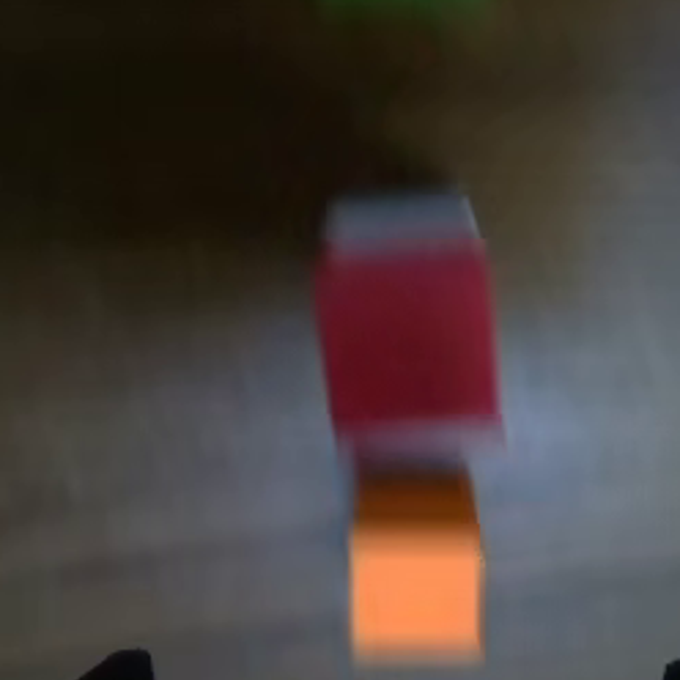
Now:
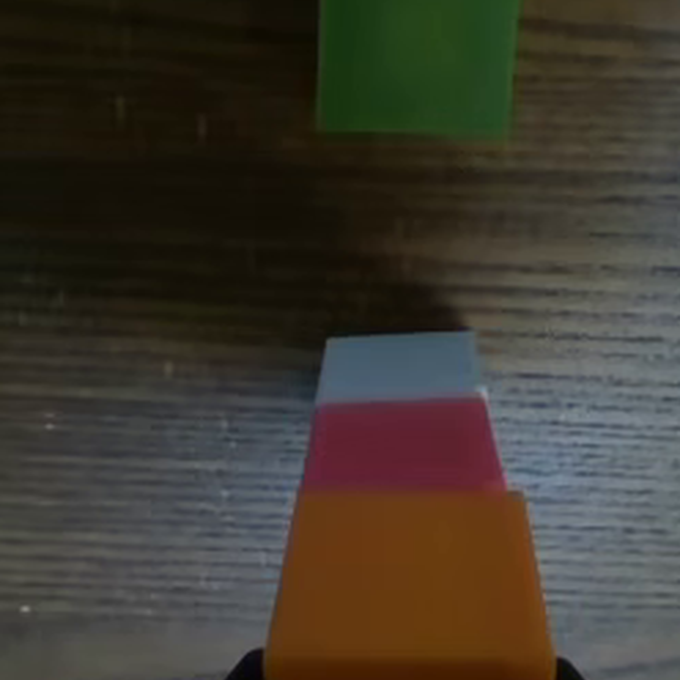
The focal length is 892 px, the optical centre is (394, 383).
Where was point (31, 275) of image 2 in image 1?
[70, 160]
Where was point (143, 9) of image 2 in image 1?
out of view
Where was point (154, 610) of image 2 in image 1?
[190, 477]
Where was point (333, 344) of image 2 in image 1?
[338, 203]
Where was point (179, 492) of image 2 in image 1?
[209, 361]
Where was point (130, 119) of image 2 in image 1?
[152, 10]
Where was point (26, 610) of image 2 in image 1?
[75, 481]
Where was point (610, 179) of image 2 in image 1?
[583, 44]
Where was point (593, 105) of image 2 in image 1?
out of view
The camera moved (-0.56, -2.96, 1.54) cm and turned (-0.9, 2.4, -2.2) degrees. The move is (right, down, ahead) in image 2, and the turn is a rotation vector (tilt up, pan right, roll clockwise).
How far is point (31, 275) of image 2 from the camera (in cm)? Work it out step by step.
Match in image 1: (70, 160)
Lens distortion: small
Without the rotation = (70, 160) rotated by (0.9, -2.4, 2.2) degrees = (35, 128)
Disparity in y = 128 - 275 = -147 px
Pixels from centre = 128 - 383 = -255 px
Depth = (focal length × move down - pixels from centre × move ahead) / disparity = (892 × (-2.96) - (-255) × 1.54) / (-147) = (-2640.32 - (-392.7)) / (-147) = -2247.62 / (-147) = 15.3 cm
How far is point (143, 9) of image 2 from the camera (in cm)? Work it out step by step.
Match in image 1: out of view, so can't triangulate
Estimated depth ≈ 13.6 cm
